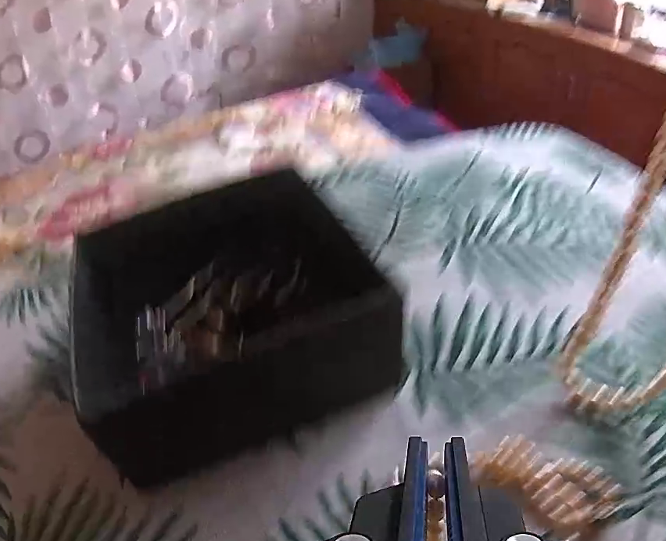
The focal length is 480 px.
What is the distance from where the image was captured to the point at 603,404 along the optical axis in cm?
18.9

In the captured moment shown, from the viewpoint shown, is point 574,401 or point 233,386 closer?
point 233,386

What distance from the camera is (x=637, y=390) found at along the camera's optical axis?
0.193 m

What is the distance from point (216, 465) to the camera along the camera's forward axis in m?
0.187

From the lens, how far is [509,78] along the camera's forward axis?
5.008 feet

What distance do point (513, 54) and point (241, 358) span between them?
1647mm

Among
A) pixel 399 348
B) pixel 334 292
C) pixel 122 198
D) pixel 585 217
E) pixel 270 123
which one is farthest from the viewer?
pixel 270 123

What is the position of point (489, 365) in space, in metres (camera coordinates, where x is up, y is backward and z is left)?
(-0.045, -0.216, -0.074)

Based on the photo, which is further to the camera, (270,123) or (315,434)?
(270,123)

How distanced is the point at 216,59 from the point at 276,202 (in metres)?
1.925

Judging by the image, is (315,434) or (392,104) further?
(392,104)

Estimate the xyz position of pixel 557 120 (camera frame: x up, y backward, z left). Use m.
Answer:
(0.514, -1.396, -0.703)

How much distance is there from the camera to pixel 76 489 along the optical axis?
0.595 ft

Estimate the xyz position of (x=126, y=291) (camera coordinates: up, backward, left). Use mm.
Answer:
(-9, -256, 118)

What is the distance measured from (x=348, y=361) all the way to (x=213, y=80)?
2056 mm

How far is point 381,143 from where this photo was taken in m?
1.125

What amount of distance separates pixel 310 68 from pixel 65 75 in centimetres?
109.6

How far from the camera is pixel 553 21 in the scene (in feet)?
4.539

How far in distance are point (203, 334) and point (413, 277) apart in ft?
0.401

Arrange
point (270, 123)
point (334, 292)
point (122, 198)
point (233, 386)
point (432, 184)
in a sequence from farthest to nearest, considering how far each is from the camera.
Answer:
point (270, 123), point (122, 198), point (432, 184), point (334, 292), point (233, 386)

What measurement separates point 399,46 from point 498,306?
1.780 meters

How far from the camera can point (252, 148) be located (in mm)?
1159

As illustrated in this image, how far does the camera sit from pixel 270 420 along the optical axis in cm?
18.5
